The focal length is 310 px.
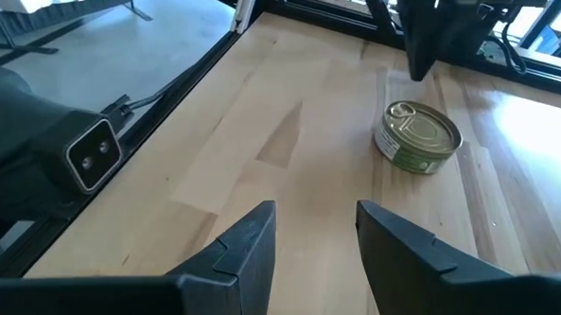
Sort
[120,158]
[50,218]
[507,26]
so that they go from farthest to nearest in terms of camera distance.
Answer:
[507,26], [120,158], [50,218]

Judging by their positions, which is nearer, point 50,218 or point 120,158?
point 50,218

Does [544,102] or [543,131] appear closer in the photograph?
[543,131]

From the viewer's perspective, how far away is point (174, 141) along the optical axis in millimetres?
295

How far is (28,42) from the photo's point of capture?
1.840 meters

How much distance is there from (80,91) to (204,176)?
65.97 inches

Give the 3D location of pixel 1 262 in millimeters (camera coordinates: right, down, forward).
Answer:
(-175, 66, 197)

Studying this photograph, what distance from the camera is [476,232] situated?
27.2 cm

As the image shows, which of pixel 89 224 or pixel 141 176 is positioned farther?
pixel 141 176

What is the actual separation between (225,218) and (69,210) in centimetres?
11.1

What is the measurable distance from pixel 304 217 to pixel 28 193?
0.398 meters

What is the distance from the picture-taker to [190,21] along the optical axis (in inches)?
93.35

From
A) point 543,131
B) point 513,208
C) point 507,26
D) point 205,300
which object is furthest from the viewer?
point 507,26

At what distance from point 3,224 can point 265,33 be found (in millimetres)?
491

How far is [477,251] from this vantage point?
0.258 meters

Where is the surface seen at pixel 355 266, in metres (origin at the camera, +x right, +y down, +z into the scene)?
(0.057, 0.083, 0.232)

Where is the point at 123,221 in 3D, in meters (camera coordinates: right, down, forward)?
(-0.116, 0.048, 0.230)

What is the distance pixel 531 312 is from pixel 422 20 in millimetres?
299

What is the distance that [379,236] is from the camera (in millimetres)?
83

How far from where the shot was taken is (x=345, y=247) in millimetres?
242

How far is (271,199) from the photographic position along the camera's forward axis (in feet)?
0.869

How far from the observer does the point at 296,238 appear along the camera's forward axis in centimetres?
24.1

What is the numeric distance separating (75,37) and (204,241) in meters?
2.261
